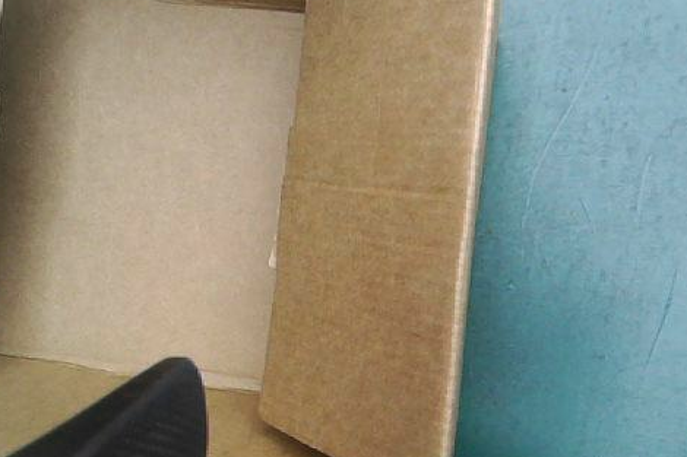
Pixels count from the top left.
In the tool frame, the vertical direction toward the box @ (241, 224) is down.
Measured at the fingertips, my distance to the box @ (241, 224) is 23.3 cm.
